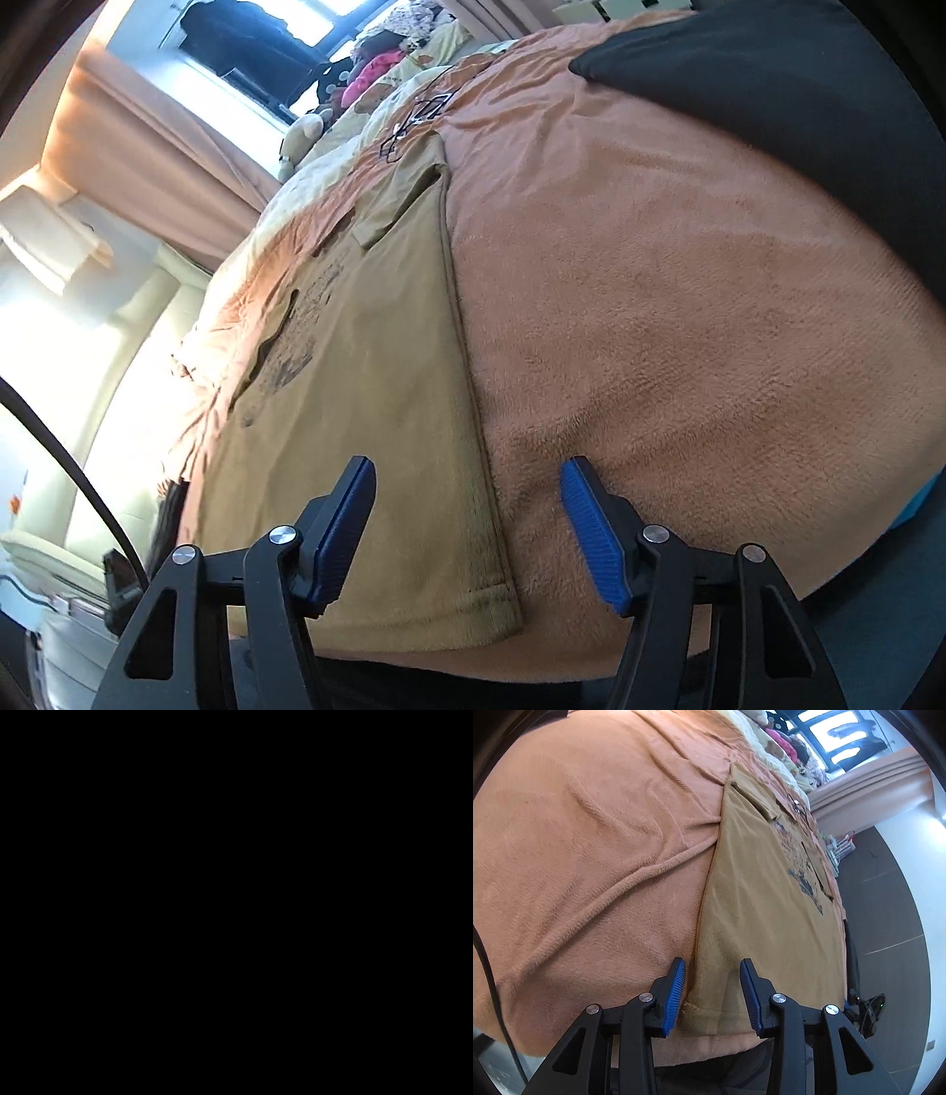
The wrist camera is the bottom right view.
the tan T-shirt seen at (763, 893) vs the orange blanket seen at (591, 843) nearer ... the orange blanket
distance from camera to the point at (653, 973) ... 10.3 centimeters
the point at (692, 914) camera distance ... 13.4 centimeters
